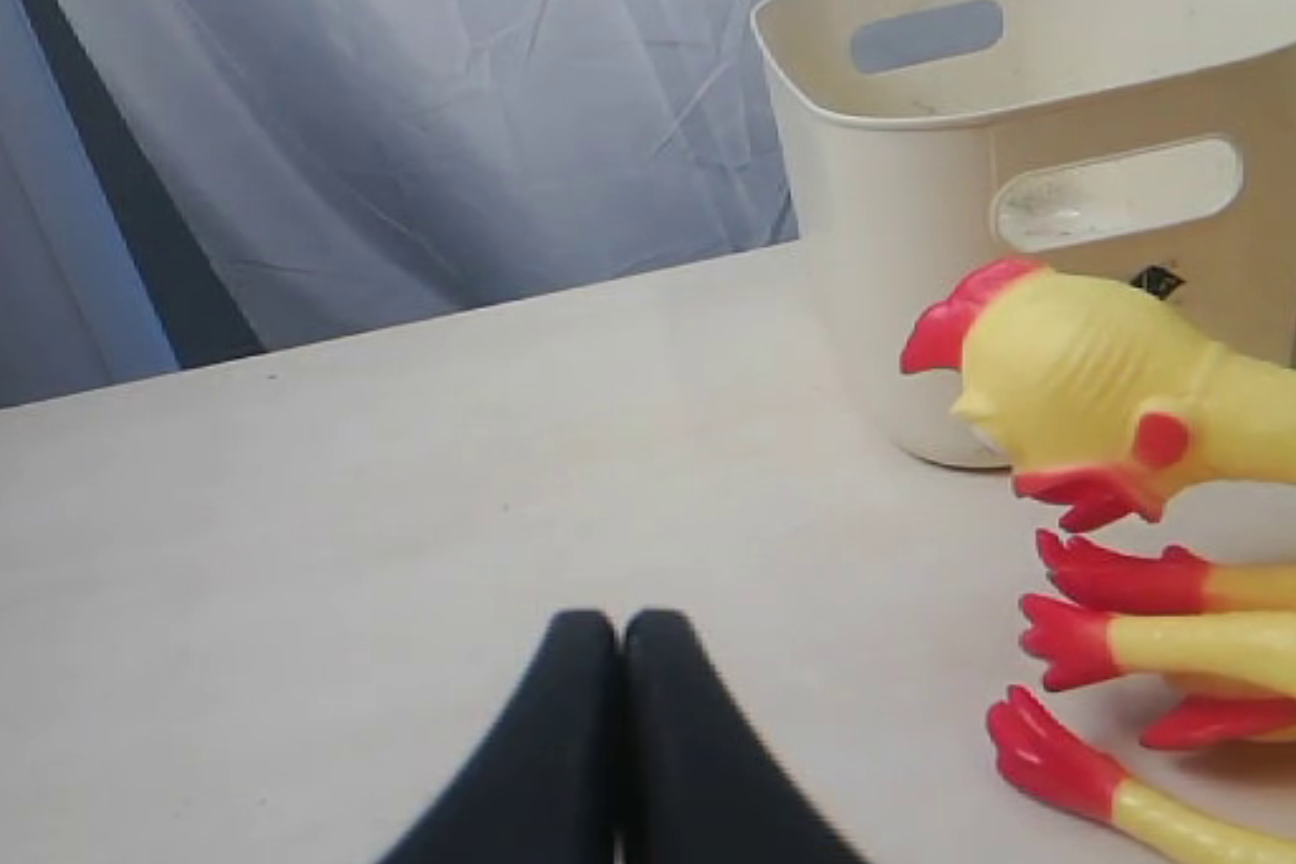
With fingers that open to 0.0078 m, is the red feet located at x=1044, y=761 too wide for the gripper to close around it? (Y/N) Y
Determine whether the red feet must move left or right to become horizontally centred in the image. left
